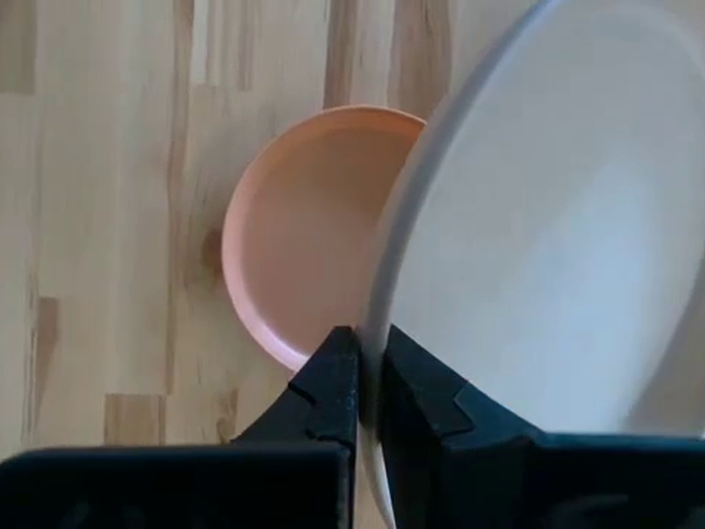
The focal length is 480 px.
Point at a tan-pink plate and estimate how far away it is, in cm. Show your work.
Position in the image: (316, 184)
Endpoints: (264, 348), (346, 107)
Size in pixels = sqrt((346 - 264)^2 + (348 - 107)^2) = 255 px
True size: about 16.9 cm
Depth = focal length * true size / size in pixels = 480 * 16.9 / 255 = 31.8 cm
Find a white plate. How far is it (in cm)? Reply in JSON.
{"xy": [577, 265], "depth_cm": 14.2}
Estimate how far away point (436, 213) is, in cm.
11.3
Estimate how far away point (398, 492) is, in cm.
8.1
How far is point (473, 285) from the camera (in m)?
0.122
